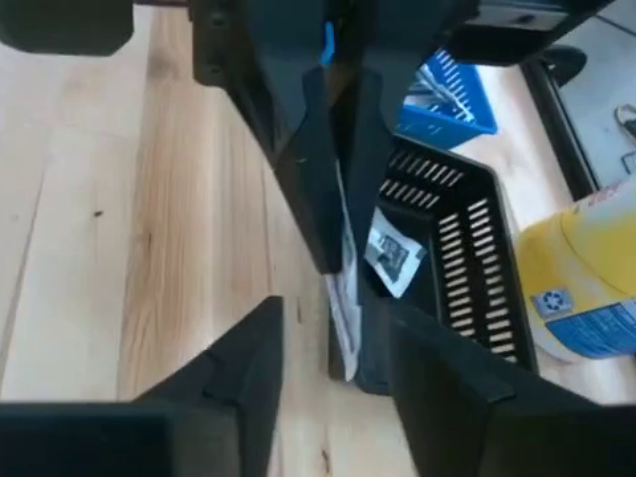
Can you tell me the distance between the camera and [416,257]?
0.292m

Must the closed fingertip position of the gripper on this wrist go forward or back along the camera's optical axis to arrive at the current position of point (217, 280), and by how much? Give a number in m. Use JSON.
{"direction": "forward", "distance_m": 0.118}

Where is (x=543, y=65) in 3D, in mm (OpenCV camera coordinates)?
(254, -195, 500)

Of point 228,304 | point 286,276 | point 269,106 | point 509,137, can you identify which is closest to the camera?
point 269,106

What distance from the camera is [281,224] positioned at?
26.2 centimetres

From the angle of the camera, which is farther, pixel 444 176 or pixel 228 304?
pixel 444 176

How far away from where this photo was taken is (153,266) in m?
0.214

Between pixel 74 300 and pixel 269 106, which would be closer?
pixel 269 106

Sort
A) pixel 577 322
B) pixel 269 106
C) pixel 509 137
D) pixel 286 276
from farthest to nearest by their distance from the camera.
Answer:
pixel 509 137 → pixel 577 322 → pixel 286 276 → pixel 269 106

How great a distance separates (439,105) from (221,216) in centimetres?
18.1

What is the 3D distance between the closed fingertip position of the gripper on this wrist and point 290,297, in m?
0.137

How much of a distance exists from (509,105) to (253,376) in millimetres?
475

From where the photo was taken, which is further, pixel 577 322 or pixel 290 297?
pixel 577 322

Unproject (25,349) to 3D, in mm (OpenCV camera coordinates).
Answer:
(-124, 47, 174)

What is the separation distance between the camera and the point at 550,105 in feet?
1.559

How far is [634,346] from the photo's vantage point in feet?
0.916

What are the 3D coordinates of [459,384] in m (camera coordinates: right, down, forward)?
(0.022, 0.023, 0.068)

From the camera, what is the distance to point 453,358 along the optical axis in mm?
73

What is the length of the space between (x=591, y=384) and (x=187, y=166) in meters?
0.329

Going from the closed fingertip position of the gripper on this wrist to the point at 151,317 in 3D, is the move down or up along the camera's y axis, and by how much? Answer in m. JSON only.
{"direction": "down", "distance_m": 0.019}

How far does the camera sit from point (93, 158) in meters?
0.224

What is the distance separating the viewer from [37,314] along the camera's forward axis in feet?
0.595

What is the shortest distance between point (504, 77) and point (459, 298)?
0.316 metres

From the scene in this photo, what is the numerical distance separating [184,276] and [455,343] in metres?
0.169

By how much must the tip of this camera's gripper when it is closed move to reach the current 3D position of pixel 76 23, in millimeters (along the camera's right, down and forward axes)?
(-72, -80, 7)

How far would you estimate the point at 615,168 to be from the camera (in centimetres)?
256.0

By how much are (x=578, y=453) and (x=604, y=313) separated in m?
0.273
